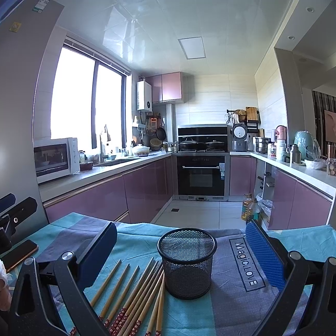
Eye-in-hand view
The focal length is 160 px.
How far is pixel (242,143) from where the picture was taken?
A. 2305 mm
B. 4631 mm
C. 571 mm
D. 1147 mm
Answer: A. 2305 mm
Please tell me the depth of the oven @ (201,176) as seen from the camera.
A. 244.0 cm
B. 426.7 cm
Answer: A. 244.0 cm
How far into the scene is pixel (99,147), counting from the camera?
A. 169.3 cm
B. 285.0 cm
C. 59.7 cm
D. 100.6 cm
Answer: A. 169.3 cm
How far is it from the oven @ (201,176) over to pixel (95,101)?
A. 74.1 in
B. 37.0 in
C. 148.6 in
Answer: A. 74.1 in
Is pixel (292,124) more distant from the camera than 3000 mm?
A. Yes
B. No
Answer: B. No
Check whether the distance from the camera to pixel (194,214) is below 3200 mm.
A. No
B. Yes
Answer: B. Yes
